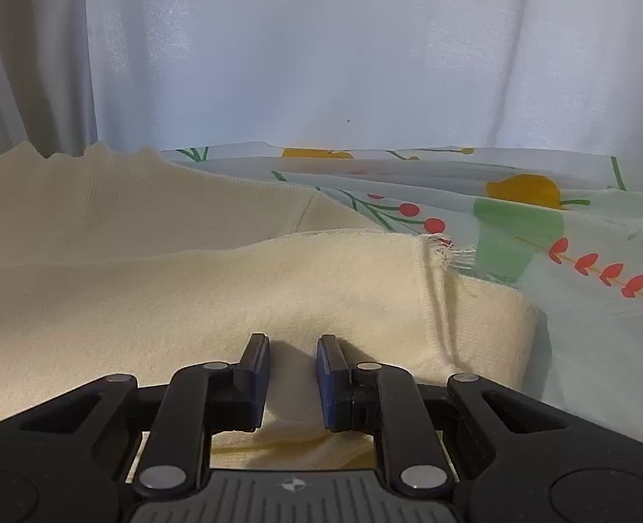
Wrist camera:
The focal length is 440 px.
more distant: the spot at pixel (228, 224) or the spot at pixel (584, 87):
the spot at pixel (584, 87)
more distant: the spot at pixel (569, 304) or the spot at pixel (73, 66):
the spot at pixel (73, 66)
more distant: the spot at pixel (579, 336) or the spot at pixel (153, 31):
the spot at pixel (153, 31)
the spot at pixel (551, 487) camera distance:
2 inches
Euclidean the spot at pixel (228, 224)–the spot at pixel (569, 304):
7 inches
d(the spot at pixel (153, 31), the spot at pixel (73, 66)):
3 inches
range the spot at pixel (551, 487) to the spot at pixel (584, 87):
14 inches
